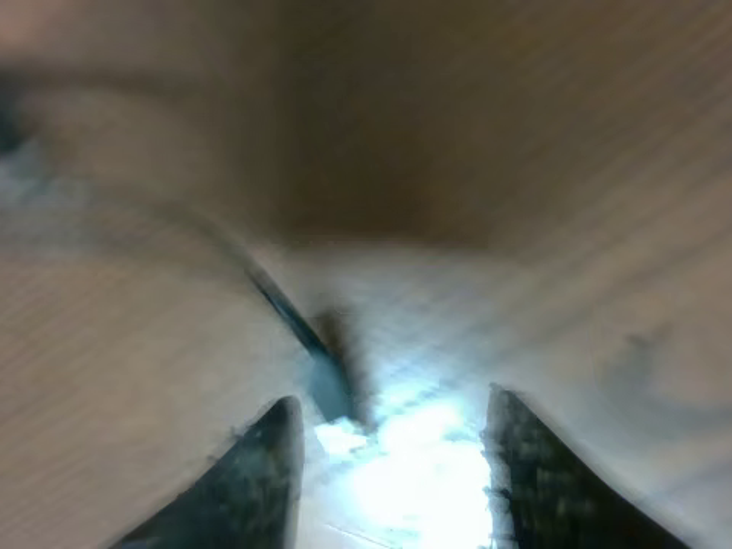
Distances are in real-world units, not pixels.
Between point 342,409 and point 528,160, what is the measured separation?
10.1 cm

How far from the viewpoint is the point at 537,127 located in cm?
15.1

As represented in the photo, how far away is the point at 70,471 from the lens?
178 millimetres

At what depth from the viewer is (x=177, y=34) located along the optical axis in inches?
6.03

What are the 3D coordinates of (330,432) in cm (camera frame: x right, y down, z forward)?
(-1.2, 5.4, 17.0)

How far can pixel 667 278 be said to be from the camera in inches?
6.10

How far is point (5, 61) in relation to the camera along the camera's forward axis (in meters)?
0.16

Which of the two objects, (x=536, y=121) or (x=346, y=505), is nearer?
(x=536, y=121)

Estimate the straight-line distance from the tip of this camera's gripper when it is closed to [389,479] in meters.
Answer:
0.09

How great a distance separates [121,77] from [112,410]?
0.11 meters

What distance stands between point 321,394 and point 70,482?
0.10m

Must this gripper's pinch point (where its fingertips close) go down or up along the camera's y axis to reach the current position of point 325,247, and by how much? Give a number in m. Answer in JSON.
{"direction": "up", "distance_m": 0.043}

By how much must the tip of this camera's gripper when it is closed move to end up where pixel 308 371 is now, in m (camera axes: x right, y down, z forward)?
(-0.023, -0.002, 0.072)

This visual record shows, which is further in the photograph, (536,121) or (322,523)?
(322,523)

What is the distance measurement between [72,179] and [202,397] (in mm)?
83

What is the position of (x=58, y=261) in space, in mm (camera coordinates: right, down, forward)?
(-101, -4, 166)

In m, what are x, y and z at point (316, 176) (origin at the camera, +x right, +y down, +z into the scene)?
(-0.015, -0.031, 0.157)

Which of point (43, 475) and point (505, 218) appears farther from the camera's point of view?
point (43, 475)

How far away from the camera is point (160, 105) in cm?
15.7

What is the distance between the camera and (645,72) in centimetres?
14.6

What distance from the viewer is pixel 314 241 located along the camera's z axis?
0.525 ft

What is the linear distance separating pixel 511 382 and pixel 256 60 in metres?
0.13

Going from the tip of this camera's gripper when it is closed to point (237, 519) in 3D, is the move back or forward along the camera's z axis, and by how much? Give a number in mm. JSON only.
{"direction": "back", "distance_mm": 31}

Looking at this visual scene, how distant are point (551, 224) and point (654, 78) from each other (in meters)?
0.05

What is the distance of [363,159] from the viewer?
155mm
